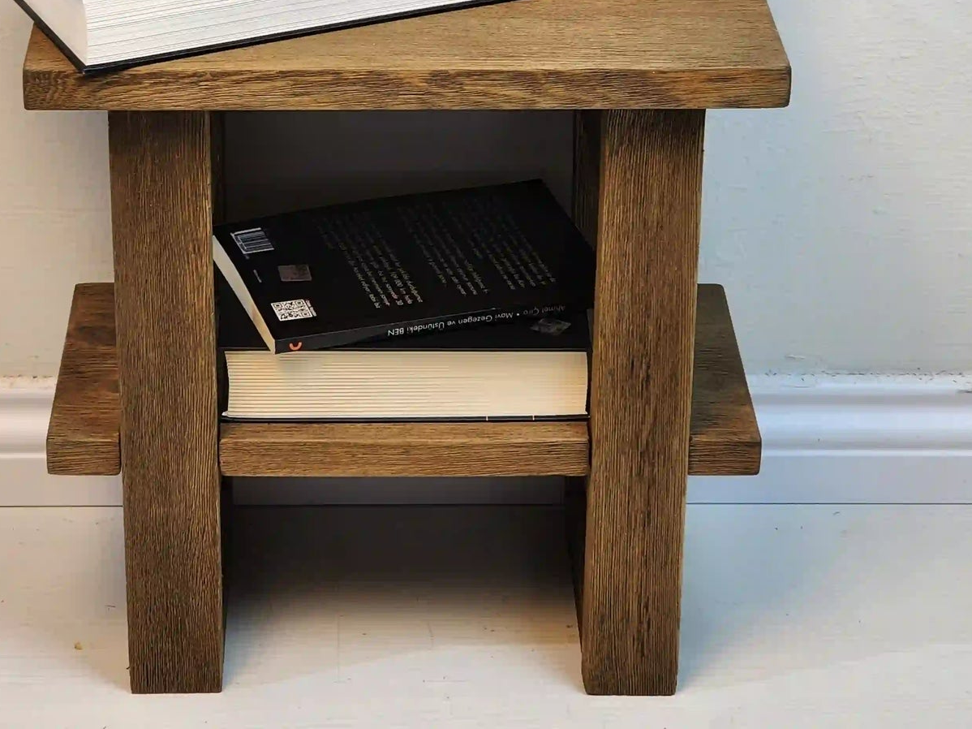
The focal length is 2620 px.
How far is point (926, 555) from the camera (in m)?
1.808
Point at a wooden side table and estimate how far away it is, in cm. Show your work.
Pixel: (621, 207)
Endpoints: (53, 471), (786, 84)
Apparent size = sqrt((786 - 53)^2 + (471 - 84)^2) = 829 px
True size ≈ 49.5 cm
Distance = focal length * true size / apparent size = 2620 * 49.5 / 829 = 156.4 cm
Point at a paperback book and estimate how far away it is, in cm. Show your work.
Pixel: (406, 265)
Endpoints: (226, 278), (592, 254)
Apparent size = sqrt((592 - 226)^2 + (278 - 254)^2) = 367 px
True size ≈ 23.0 cm
Distance = focal length * true size / apparent size = 2620 * 23.0 / 367 = 164.2 cm
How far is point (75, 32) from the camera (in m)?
1.435
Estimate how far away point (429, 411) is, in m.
1.601
